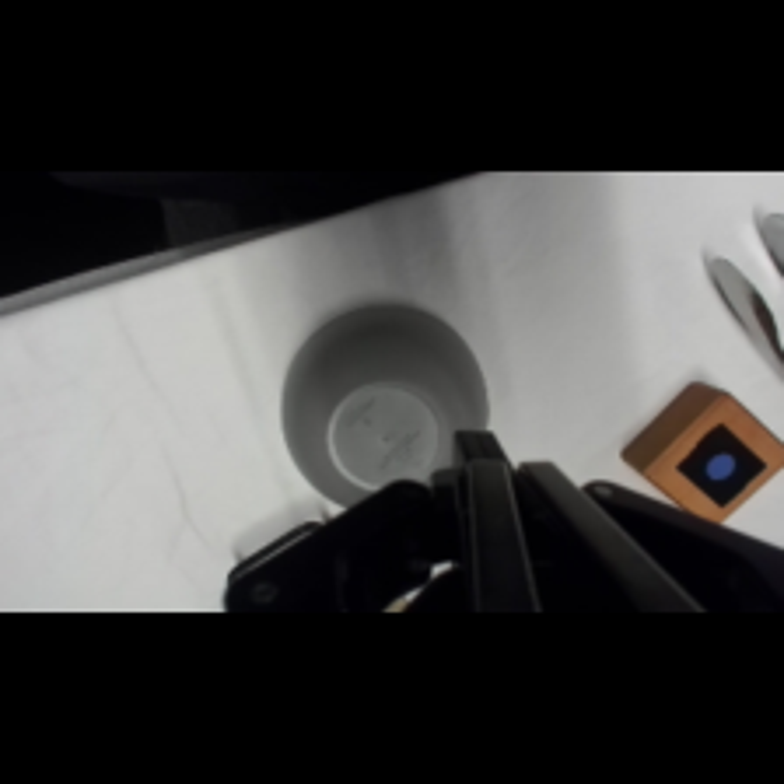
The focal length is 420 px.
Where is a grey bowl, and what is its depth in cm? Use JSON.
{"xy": [383, 411], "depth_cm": 29.5}
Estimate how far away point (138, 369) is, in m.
0.35
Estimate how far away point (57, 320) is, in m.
0.33
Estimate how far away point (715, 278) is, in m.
0.34
